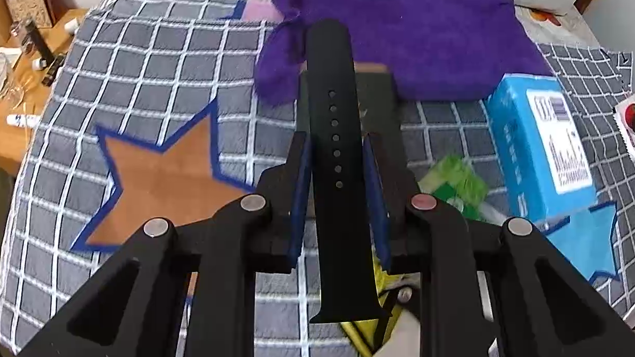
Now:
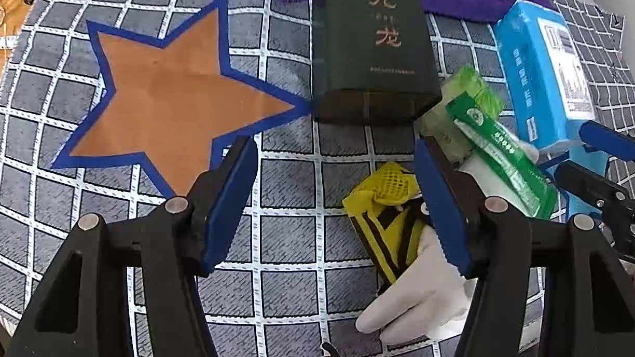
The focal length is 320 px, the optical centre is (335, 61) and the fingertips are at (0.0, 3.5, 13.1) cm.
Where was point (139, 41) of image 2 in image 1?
[141, 145]
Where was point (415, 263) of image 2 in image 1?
[390, 343]
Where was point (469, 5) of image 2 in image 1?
[459, 84]
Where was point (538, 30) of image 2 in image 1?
[526, 104]
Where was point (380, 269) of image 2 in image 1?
[358, 350]
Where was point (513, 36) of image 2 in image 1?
[502, 112]
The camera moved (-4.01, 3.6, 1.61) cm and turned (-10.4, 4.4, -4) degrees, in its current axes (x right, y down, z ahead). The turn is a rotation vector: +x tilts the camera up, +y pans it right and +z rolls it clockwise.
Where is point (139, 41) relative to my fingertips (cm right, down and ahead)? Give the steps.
Match in image 1: (141, 145)
Lens distortion: too large to triangulate
Estimated depth ≈ 22.0 cm
Right of the camera ≈ -15.6 cm
Down from the camera ≈ -1.6 cm
Offset = (right, down, depth) - fingertips = (-15.6, -1.6, 22.0) - (0.0, 3.5, 13.1) = (-15.6, -5.1, 8.9) cm
Between the fingers? no
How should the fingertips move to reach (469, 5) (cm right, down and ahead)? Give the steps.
Match in image 1: (459, 84)
Lens distortion: too large to triangulate
Estimated depth ≈ 30.9 cm
Right of the camera ≈ 14.0 cm
Down from the camera ≈ -5.8 cm
Offset = (right, down, depth) - fingertips = (14.0, -5.8, 30.9) - (0.0, 3.5, 13.1) = (14.0, -9.3, 17.8) cm
Between the fingers? no
